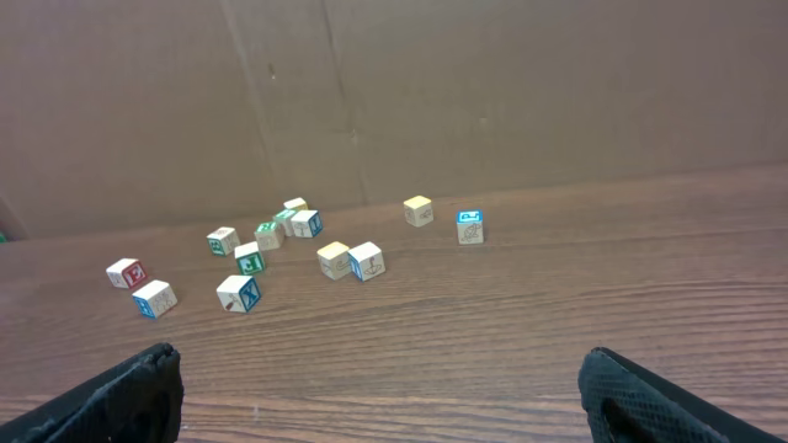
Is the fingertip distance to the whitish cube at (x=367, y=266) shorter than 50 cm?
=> Yes
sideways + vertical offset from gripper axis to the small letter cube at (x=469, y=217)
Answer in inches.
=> 3.7 in right, then 5.0 in down
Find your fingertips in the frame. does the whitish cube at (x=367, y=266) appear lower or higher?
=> Higher
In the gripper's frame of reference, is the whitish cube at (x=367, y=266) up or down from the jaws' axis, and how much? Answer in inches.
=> 6.5 in down
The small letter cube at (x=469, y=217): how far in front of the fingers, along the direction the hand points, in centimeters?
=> 36.9 cm
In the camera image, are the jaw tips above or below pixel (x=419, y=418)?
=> Above
